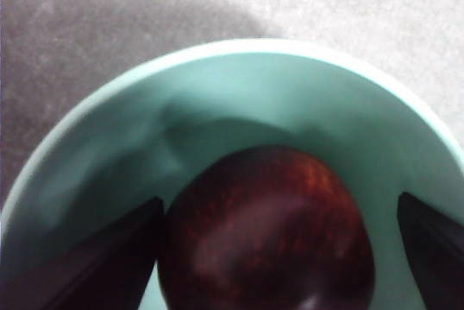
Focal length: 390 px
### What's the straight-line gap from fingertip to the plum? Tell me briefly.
The plum is 1.2 inches away.

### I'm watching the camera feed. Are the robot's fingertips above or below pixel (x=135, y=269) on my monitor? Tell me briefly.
The robot's fingertips appear above pixel (x=135, y=269) in the shot.

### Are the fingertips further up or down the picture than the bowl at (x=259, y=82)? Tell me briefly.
In the picture, the fingertips appear further down.

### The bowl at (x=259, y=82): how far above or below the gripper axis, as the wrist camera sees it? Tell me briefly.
Target offset 1.4 inches up.

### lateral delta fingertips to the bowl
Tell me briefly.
Just about 0.3 inches left.

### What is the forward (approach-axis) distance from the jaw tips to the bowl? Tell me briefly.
Estimated 0.5 inches.

